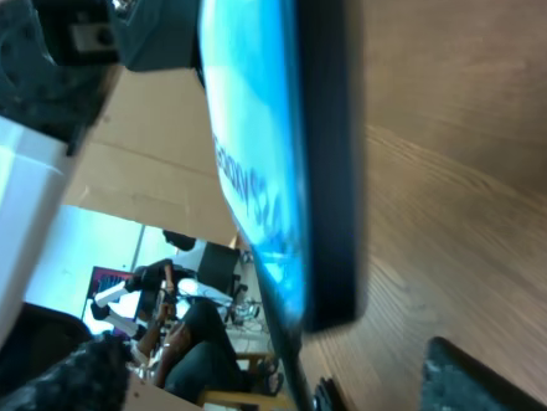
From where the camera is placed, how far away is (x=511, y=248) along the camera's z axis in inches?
14.73

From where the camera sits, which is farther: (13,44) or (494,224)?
(494,224)

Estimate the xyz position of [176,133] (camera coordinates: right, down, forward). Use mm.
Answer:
(-201, -149, 842)

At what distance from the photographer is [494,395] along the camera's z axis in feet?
0.213

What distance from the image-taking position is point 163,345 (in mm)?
1931

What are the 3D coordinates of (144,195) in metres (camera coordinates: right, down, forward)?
(-0.275, -0.021, 0.864)

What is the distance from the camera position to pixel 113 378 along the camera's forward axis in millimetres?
84

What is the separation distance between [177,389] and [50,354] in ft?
5.065

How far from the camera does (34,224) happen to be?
241mm

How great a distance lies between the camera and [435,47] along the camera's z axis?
0.570m

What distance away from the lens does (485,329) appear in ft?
1.243

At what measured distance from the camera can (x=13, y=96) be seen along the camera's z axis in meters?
0.204

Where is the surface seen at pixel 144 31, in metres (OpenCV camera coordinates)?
(-0.033, -0.045, 0.105)

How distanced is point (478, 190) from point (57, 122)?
401mm

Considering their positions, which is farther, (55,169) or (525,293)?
(525,293)

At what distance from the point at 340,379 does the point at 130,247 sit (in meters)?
3.685

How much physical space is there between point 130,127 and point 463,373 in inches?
32.74

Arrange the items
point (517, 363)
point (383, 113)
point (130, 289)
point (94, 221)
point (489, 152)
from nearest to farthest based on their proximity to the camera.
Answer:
1. point (517, 363)
2. point (489, 152)
3. point (383, 113)
4. point (130, 289)
5. point (94, 221)

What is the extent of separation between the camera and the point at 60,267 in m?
3.818

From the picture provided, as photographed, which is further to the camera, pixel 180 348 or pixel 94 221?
pixel 94 221

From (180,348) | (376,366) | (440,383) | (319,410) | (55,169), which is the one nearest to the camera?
(440,383)

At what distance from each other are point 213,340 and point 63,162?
1807 mm

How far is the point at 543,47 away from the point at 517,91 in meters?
0.046
